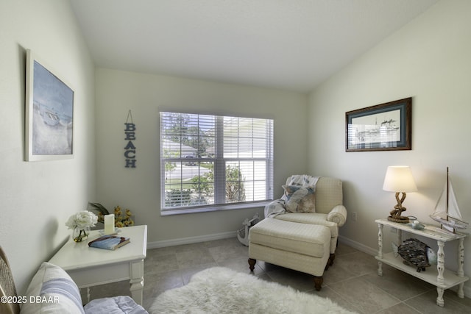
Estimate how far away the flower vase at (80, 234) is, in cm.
158.0
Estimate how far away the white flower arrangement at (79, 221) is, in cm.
148.9
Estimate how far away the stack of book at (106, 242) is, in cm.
149.0
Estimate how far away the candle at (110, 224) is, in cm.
172.1
